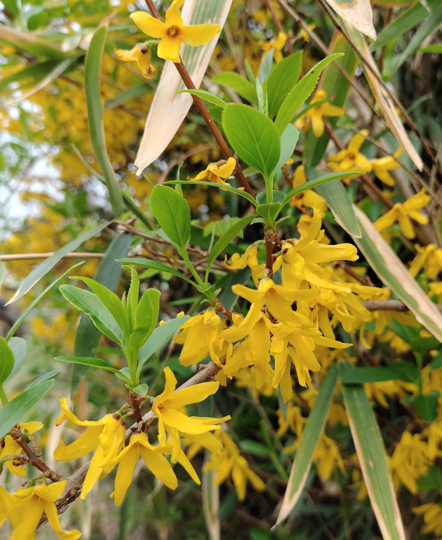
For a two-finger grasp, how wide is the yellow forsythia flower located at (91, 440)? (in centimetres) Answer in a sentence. The yellow forsythia flower located at (91, 440) is approximately 2.7 cm in width.
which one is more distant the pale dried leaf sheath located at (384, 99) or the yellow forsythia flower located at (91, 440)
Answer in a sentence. Depth comparison of the pale dried leaf sheath located at (384, 99) and the yellow forsythia flower located at (91, 440): the farther is the pale dried leaf sheath.
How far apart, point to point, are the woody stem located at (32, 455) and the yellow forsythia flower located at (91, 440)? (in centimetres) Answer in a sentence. A string stretched from the woody stem located at (32, 455) to the yellow forsythia flower located at (91, 440) would measure 2.7 cm.
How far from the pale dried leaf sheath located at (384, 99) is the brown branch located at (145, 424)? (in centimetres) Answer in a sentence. In the real scene, the brown branch located at (145, 424) and the pale dried leaf sheath located at (384, 99) are separated by 18.8 cm, point to point.
